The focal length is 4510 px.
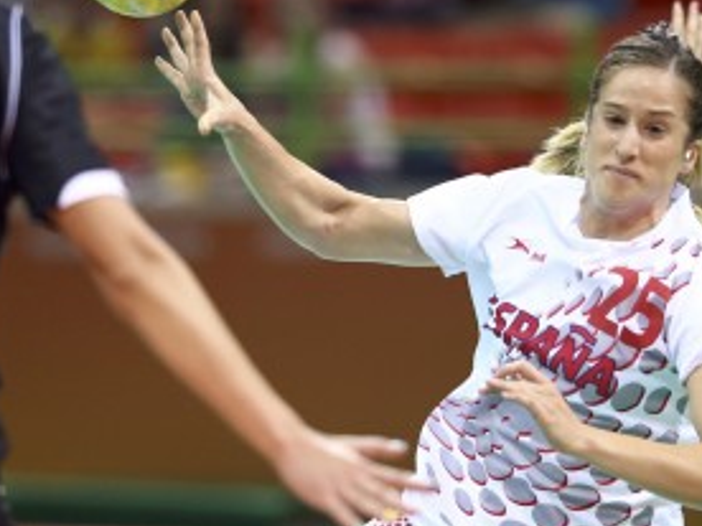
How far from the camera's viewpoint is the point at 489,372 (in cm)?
1033

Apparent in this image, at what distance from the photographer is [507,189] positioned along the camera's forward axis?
1070cm

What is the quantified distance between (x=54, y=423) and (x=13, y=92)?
16708 mm

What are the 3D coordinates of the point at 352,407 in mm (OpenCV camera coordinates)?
(7, 768, 23866)

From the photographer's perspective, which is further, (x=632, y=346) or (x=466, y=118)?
(x=466, y=118)

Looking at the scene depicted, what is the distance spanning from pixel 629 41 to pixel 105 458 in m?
14.5

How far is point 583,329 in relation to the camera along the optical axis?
33.2 ft

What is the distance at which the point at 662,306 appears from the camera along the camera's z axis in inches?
396

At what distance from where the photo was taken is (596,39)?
23.5 metres

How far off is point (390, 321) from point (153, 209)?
1531mm

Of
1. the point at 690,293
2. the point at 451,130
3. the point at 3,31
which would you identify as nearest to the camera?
the point at 3,31

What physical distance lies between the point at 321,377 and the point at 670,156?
13883 mm

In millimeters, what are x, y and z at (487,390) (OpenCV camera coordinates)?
(300, 280, 9936)

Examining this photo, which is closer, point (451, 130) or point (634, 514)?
point (634, 514)

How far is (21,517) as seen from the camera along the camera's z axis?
2466 centimetres

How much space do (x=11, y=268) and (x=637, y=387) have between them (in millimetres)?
14978

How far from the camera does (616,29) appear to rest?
79.4ft

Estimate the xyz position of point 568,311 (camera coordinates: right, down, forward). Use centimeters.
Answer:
(49, 11, 1020)

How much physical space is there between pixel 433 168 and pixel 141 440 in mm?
2486

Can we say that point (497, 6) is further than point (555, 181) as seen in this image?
Yes

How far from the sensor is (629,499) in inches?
405

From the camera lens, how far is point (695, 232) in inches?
407

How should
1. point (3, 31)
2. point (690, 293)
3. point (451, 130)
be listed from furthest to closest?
point (451, 130)
point (690, 293)
point (3, 31)
